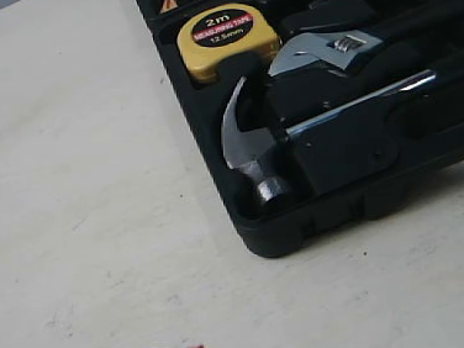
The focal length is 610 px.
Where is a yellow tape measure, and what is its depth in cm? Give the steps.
Position in the image: (232, 29)
Opposite edges: (181, 57), (268, 23)
Size in the image = √((268 - 181)² + (57 - 23)²) = 93 px
Physical size ≈ 5.7 cm
Depth = focal length · physical size / size in the image = 610 · 5.7 / 93 = 37.4 cm
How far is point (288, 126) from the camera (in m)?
0.322
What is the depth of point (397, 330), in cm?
25.9
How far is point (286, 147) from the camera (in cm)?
30.5
